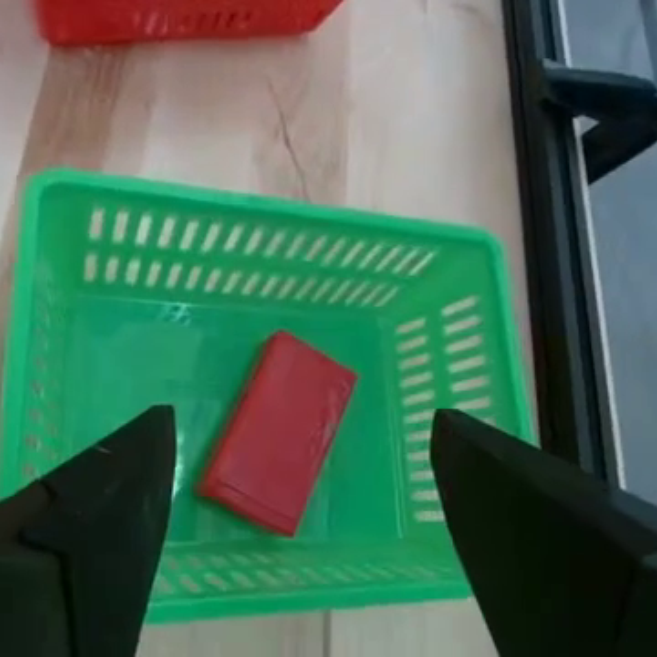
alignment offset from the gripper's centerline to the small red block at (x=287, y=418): right 0.2cm; down 4.4cm
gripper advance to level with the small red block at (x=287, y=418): 8.3cm
